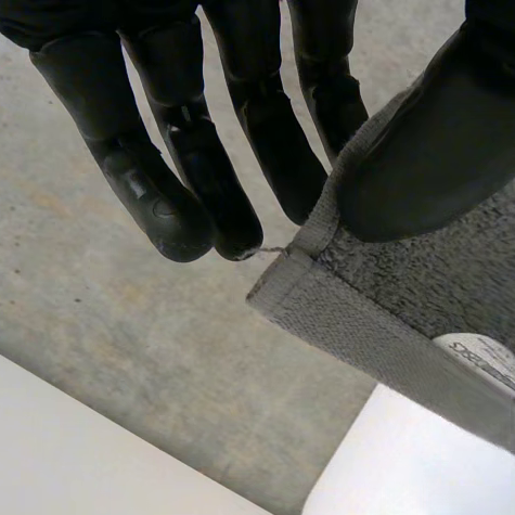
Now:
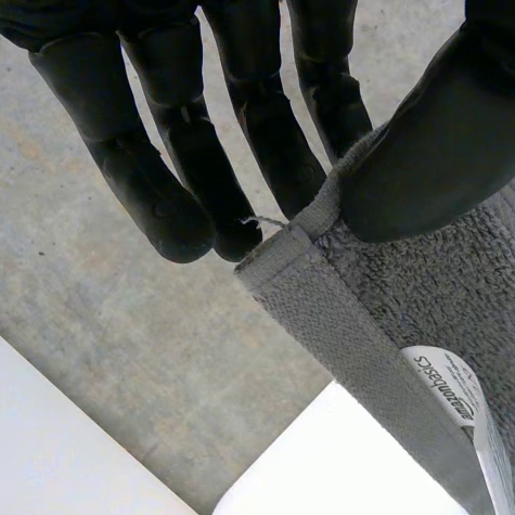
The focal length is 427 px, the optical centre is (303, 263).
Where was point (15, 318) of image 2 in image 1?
[68, 368]
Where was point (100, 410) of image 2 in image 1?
[169, 440]
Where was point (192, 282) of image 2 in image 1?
[230, 296]
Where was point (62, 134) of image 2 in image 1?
[71, 178]
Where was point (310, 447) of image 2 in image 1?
[386, 436]
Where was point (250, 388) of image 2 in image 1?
[311, 389]
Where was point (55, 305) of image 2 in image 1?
[103, 347]
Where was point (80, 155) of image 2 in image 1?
[93, 194]
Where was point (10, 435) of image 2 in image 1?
[93, 485]
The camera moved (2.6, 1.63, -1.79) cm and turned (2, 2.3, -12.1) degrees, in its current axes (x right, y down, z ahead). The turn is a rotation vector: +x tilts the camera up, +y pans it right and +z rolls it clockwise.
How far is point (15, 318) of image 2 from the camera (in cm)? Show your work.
Match in image 1: (68, 368)
Lens distortion: small
Without the rotation = (68, 368) rotated by (-2, -2.3, 12.1) degrees = (24, 331)
Parallax in y = 331 − 318 = 13 px
Pixels from centre = 331 − 263 = 68 px
Depth = (focal length × move down − pixels from centre × move ahead) ÷ parallax = (427 × 1.63 − 68 × (-1.79)) ÷ 13 = (696.01 − (-121.72)) ÷ 13 = 817.73 ÷ 13 = 62.9 cm
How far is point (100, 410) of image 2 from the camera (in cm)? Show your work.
Match in image 1: (169, 440)
Lens distortion: small
Without the rotation = (169, 440) rotated by (-2, -2.3, 12.1) degrees = (111, 425)
Parallax in y = 425 − 410 = 15 px
Pixels from centre = 425 − 263 = 162 px
Depth = (focal length × move down − pixels from centre × move ahead) ÷ parallax = (427 × 1.63 − 162 × (-1.79)) ÷ 15 = (696.01 − (-289.98)) ÷ 15 = 985.99 ÷ 15 = 65.7 cm
